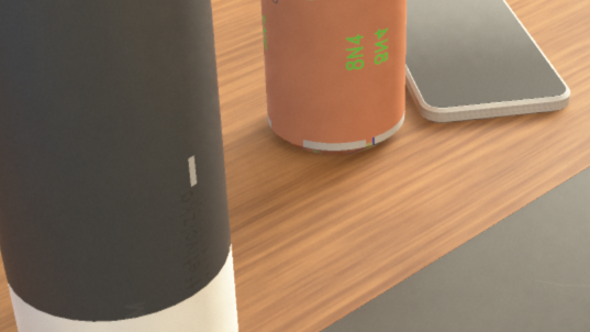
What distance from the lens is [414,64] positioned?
56.6 centimetres

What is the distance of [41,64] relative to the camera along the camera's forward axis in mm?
310

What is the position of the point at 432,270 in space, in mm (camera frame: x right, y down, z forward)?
(53, 41, 438)

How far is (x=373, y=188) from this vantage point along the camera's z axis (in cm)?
48.8

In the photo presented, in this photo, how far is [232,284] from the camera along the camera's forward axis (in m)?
0.394

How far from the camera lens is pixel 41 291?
0.358 meters

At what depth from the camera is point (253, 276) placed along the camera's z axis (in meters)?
0.439

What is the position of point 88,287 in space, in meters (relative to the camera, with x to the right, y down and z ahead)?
(-0.063, 0.037, 0.351)

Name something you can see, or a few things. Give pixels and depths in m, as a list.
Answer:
- phone [474, 54]: 0.573 m

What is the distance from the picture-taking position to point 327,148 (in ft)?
1.653

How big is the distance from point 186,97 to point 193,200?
0.036 meters

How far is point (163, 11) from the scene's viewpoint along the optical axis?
0.314 meters

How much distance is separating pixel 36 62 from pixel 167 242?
2.84 inches
